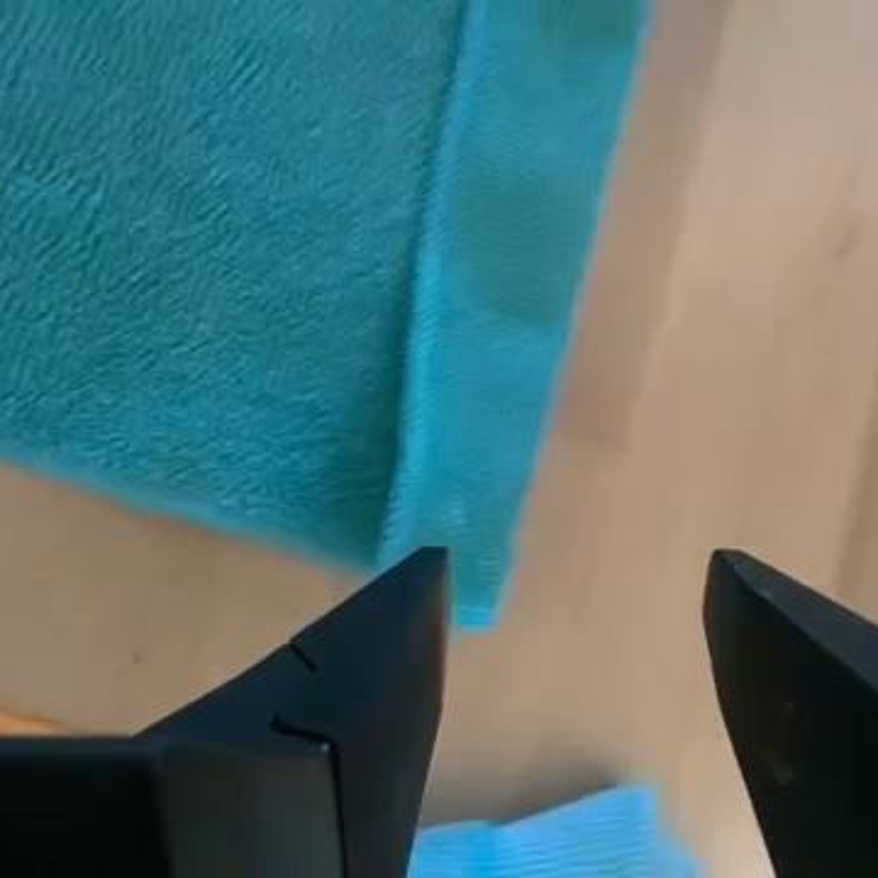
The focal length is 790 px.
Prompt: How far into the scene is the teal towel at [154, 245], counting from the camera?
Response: Approximately 157 millimetres

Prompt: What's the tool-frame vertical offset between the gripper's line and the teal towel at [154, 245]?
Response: Up: 39 millimetres

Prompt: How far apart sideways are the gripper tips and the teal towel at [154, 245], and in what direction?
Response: Left: 81 millimetres

